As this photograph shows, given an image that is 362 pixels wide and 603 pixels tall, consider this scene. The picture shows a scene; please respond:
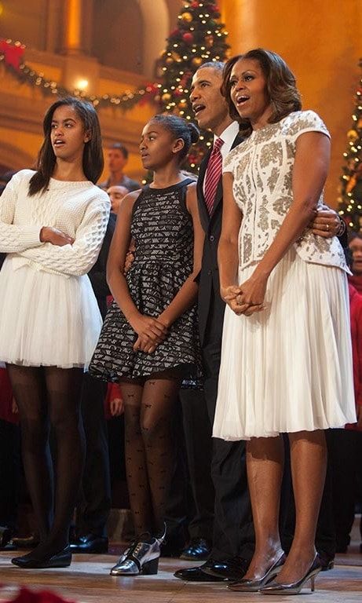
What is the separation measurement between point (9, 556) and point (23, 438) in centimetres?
90

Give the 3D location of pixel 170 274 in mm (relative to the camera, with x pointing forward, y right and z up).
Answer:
(7211, -39, 96)

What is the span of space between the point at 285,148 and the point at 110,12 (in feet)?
40.8

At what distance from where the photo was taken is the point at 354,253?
12.1 metres

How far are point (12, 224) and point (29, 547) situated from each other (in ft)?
5.63

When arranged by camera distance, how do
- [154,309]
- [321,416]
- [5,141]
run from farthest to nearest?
[5,141], [154,309], [321,416]

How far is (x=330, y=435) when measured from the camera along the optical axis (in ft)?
34.0

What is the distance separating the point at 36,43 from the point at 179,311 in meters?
11.2

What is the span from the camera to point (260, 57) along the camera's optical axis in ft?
21.2

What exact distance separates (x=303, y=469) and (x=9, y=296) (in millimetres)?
1811

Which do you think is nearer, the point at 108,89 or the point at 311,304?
the point at 311,304

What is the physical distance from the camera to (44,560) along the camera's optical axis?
22.6ft

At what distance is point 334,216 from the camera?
20.1 feet

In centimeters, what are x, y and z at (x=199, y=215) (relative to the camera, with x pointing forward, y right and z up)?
(716, 7, 30)

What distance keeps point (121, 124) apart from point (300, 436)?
12.6 m

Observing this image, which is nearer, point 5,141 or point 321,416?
point 321,416

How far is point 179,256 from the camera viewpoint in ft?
23.9

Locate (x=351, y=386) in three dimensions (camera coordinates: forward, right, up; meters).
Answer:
(6.00, 0.50, -0.25)

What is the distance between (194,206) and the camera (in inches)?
289

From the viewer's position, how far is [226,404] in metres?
6.18

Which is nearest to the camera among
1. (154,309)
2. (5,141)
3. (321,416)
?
(321,416)

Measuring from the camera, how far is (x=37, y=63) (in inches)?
703

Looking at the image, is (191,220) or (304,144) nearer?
(304,144)
